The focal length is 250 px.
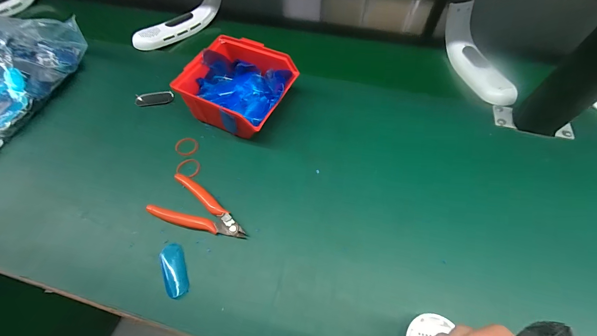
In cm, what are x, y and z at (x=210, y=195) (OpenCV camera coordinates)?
(-11.0, 3.4, 31.4)

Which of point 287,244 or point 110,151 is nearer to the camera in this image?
point 287,244

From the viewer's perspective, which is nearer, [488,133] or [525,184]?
[525,184]

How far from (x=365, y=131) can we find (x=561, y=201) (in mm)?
249

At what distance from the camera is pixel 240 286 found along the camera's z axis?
0.883 feet

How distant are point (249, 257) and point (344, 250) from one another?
0.107 m

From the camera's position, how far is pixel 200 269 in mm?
279

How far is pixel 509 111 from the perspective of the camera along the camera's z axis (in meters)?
0.372

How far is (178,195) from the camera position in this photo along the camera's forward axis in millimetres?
332

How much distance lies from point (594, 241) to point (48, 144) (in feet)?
2.272

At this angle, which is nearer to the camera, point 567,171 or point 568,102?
point 568,102

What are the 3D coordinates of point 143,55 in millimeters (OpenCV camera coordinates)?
(-287, -209, 469)

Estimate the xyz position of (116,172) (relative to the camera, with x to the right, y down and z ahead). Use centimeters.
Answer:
(-24.4, 0.6, 34.0)

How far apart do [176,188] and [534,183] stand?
0.462 m

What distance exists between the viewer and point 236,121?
31.5cm

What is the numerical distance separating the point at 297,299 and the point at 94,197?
0.925 ft

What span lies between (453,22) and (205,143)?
470mm

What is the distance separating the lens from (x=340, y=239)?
291 millimetres

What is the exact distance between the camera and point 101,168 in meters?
0.338

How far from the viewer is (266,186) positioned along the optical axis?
1.065 ft

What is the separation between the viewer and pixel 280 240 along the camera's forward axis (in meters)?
0.288
